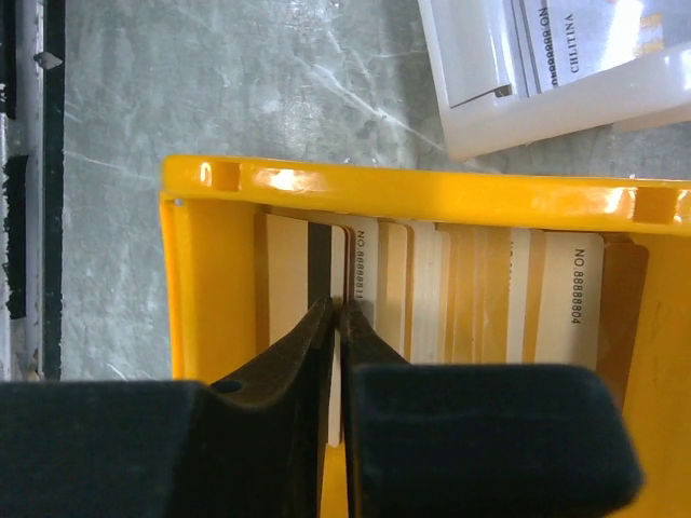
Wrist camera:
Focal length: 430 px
* **the point at column 248, row 342 vs the point at column 640, row 258 farther:** The point at column 248, row 342.
* **sensor-to-point at column 456, row 57 distance:** 12.0 cm.
* **nearer item, the point at column 54, row 100 vs the point at column 218, row 21:** The point at column 218, row 21.
* **the point at column 501, row 199 distance from viewpoint:** 9.0 cm.
* **distance the point at column 640, row 258 to the point at column 248, row 342:** 14.0 cm.
* **the point at column 22, row 339 camera range:** 24.0 cm.
